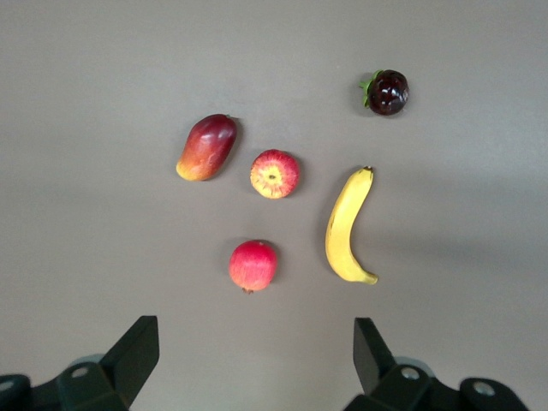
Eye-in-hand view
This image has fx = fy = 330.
What is the remaining forward travel for the fingers to reach the yellow curved banana at (343,263)? -> 35.9 centimetres
How far do the arm's fingertips sit from the dark fruit at (387,90)? -> 39.9 centimetres
What distance separates the apple at (275,170) from the camera? -> 48.3 centimetres
If I want the jaws centered on the apple at (275,170) vertically in the wrist view, how far up or down do I go? -> 9.0 centimetres up
Teleop check — nudging the hand 62 centimetres forward, would it still be short of the plain red round fruit at (253,260)? Return a boolean. -> false
